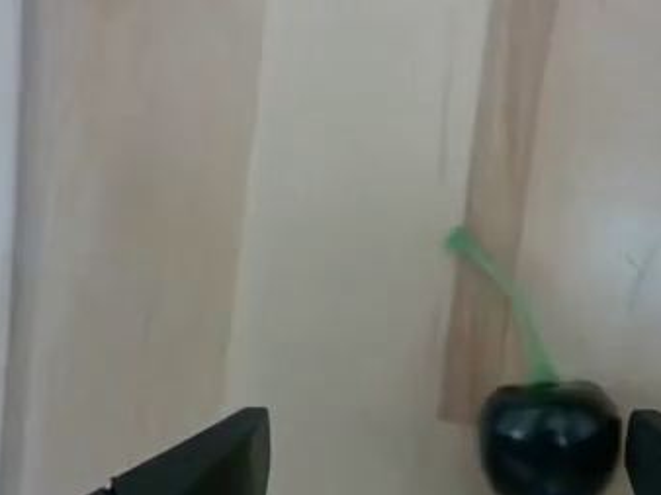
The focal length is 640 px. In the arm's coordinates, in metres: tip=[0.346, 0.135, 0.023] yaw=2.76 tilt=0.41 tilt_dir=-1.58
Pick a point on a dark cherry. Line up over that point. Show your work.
Dark cherry: pixel (548, 447)
Going straight down, the gripper lands at: (456, 424)
Offset right in the image ≈ 0.017 m
Offset up in the image ≈ -0.002 m
Image right, in the arm's axes = (cos(yaw), sin(yaw)) = (cos(2.76), sin(2.76)) = (-0.928, 0.372)
Image up, in the arm's axes = (-sin(yaw), cos(yaw)) = (-0.372, -0.928)
Move = offset right × image right + offset up × image up = 0.017 × (-0.928, 0.372) + (-0.002) × (-0.372, -0.928) = (-0.015, 0.008) m
Goal = tip + move = (0.346, 0.135) + (-0.015, 0.008) = (0.331, 0.143) m
Length of the move = √((-0.015)² + 0.008²) = 0.017 m
Lined up already (within 0.02 m)? 0.017 < 0.02, so yes
